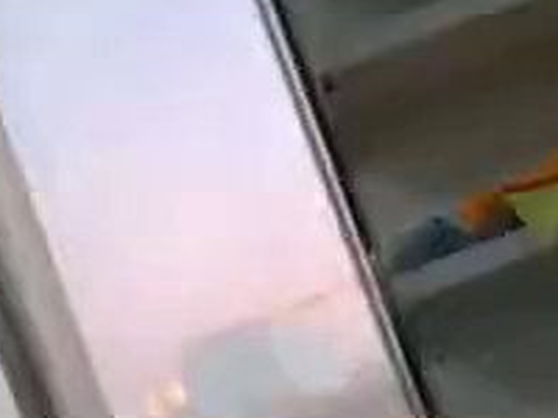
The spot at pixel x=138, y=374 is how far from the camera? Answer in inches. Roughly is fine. 73 in
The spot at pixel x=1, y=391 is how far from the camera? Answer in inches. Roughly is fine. 74 in
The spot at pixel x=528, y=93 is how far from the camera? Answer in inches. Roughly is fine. 65 in
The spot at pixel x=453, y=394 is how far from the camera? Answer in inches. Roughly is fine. 61 in
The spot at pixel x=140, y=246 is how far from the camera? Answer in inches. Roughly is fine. 74 in
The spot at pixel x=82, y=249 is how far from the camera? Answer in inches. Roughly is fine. 75 in
